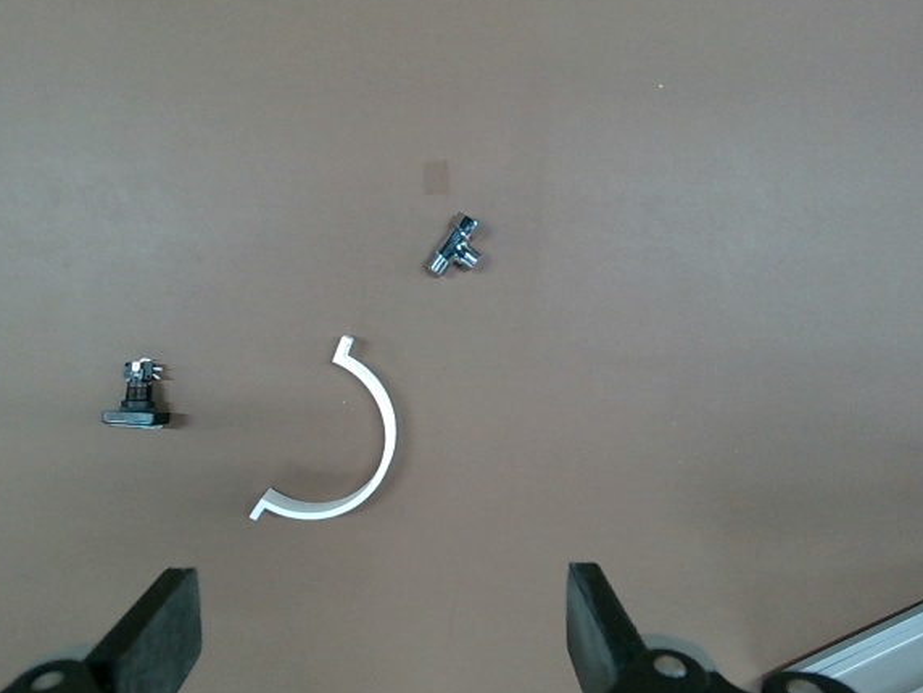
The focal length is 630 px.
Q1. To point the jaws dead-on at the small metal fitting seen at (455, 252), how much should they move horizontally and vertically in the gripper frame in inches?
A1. It needs 1.4 inches right and 4.3 inches up.

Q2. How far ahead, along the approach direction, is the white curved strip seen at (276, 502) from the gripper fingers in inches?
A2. The white curved strip seen at (276, 502) is 16.2 inches ahead.

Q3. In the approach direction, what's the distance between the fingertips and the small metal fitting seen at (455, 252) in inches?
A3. Looks like 16.1 inches.

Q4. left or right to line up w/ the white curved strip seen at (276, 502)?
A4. Left, no doubt.

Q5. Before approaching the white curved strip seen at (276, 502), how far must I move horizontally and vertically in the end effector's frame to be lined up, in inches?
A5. The in-plane displacement from the gripper axis to the white curved strip seen at (276, 502) amounts to 5.1 inches left and 4.8 inches down.

